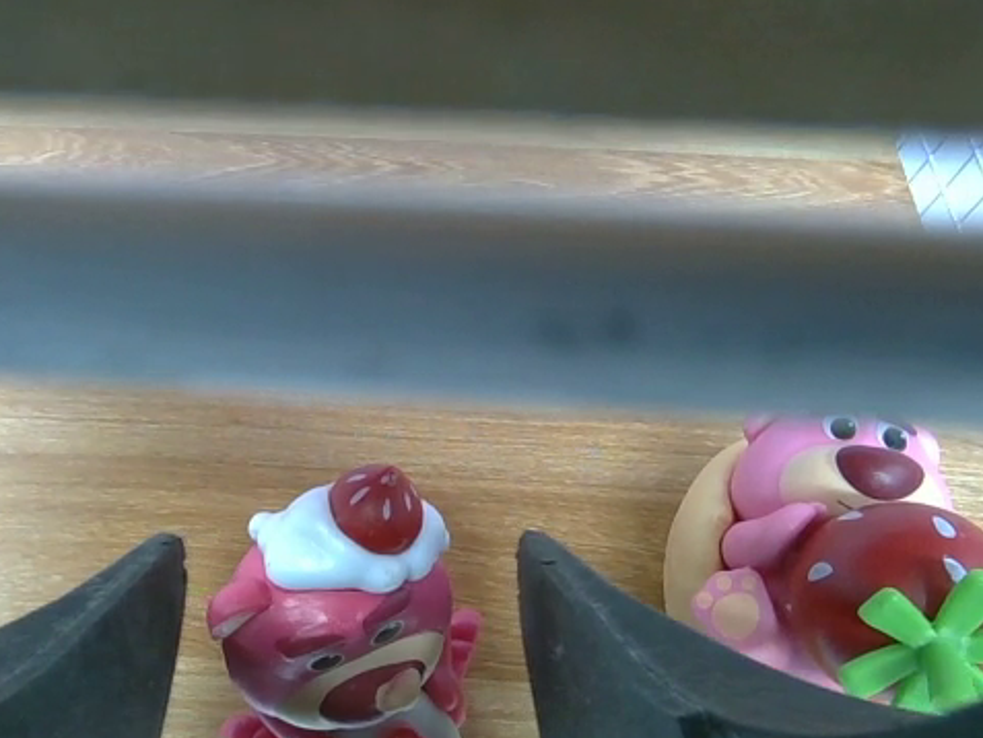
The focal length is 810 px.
1. In top-left-origin pixel coordinates, would checking whether the y of the pink bear toy located at (804, 471) is below the y of the red-pink toy located at (343, 633) numerically return true?
yes
2. Swinging the camera left or right: which one points it more away from the red-pink toy located at (343, 633)?
right
3. Which vertical edge of the frame is not the closest one to the pink bear toy located at (804, 471), left or right?
left
4. Nudge the pink bear toy located at (804, 471) a little rightward in the picture: are the red-pink toy located at (343, 633) and the pink bear toy located at (804, 471) then further apart or closer together?
further apart
